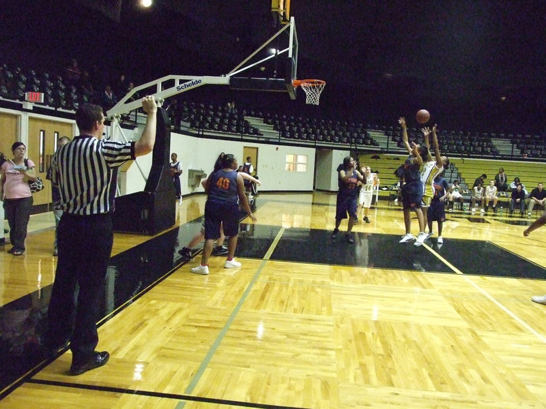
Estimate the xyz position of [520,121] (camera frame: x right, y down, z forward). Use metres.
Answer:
(14.78, -4.95, 26.25)

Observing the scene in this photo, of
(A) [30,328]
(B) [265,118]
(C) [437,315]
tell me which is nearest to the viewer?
(A) [30,328]

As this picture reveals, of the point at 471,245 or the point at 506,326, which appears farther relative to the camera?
the point at 471,245

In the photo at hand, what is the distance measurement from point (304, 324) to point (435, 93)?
2449cm

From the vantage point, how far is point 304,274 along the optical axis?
601 cm

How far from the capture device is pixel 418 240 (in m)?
8.71

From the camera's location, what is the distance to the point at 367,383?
302 cm

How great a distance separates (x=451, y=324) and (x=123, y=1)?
16465 millimetres

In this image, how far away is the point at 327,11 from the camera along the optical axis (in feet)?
55.1

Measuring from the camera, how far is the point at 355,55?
1967 cm

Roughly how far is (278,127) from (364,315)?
2055cm

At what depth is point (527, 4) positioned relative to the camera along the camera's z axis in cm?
1515

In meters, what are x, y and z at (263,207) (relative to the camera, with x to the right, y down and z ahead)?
(-0.33, 0.10, 14.75)

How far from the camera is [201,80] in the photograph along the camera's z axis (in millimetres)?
8992

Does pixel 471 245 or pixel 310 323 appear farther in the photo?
pixel 471 245

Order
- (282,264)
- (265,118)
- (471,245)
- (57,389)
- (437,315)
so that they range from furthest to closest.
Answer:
(265,118)
(471,245)
(282,264)
(437,315)
(57,389)

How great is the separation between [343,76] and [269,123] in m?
4.72

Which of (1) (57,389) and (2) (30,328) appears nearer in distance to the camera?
(1) (57,389)

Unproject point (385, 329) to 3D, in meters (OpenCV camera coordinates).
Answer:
(1.05, 1.16, 4.07)

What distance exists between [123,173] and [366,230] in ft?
23.0

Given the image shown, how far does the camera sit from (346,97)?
26453 millimetres

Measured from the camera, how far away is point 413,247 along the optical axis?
848 centimetres

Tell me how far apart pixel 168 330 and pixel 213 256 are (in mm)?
3087
